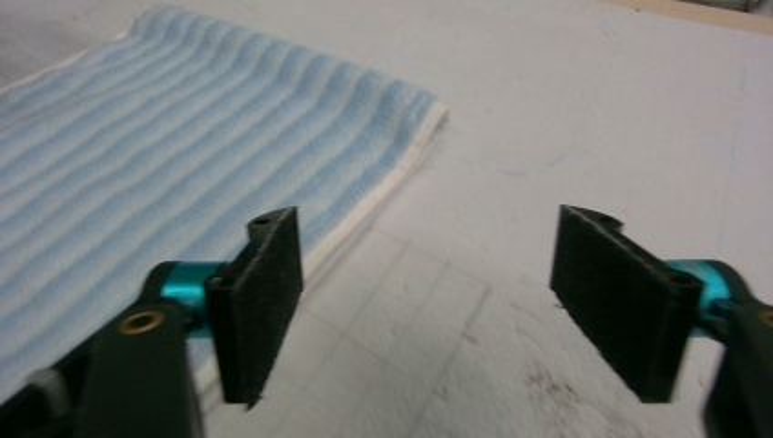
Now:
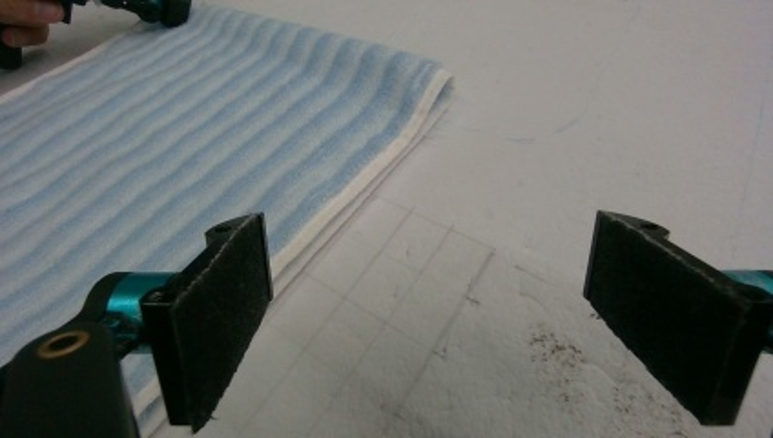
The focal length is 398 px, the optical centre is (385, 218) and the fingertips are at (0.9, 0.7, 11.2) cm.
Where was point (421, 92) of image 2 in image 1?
[417, 124]
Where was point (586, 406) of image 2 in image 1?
out of view
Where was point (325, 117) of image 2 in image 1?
[319, 144]
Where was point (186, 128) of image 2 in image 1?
[174, 150]
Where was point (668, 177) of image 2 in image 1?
[652, 215]
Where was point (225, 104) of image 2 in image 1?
[214, 126]
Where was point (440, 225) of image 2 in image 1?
[436, 259]
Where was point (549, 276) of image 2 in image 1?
[544, 314]
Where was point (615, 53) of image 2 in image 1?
[599, 88]
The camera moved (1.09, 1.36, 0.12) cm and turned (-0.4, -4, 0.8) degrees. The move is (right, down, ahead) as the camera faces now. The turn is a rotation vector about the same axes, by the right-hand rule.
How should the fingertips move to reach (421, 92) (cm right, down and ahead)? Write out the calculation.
Same point in image 1: (417, 124)
Lens distortion: small
Without the rotation = (417, 124) rotated by (0.4, 4, -0.8) degrees = (444, 120)
Disparity in y = 120 - 92 = 28 px
Pixels from centre = 120 - 218 = -98 px
Depth = (focal length × move down - pixels from centre × move ahead) / disparity = (398 × 1.36 - (-98) × 0.12) / 28 = (541.28 - (-11.76)) / 28 = 553.04 / 28 = 19.8 cm
Right of the camera = (x - centre x) × depth / focal length = (421 - 385) × 19.8 / 398 = 1.8 cm
Down from the camera = (y - centre y) × depth / focal length = (92 - 218) × 19.8 / 398 = -6.3 cm
Offset = (right, down, depth) - fingertips = (1.8, -6.3, 19.8) - (0.9, 0.7, 11.2) = (0.9, -7.0, 8.6) cm
Between the fingers? no
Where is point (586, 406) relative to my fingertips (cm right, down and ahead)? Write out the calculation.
Same point in image 1: out of view, so can't triangulate
Depth by eye ≈ 11.9 cm
Right of the camera = (x - centre x) × depth / focal length = (586 - 385) × 11.9 / 398 = 6.0 cm
Down from the camera = (y - centre y) × depth / focal length = (406 - 218) × 11.9 / 398 = 5.6 cm
Offset = (right, down, depth) - fingertips = (6.0, 5.6, 11.9) - (0.9, 0.7, 11.2) = (5.1, 4.9, 0.7) cm
Between the fingers? no
